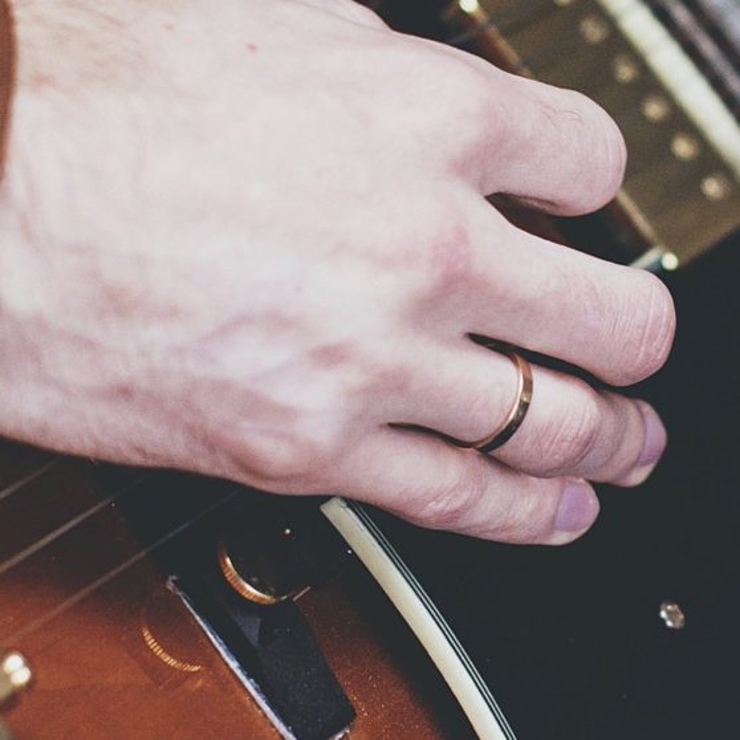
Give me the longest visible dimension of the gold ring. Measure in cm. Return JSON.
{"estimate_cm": 2.0}
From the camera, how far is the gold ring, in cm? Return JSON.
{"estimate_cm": 29.4}
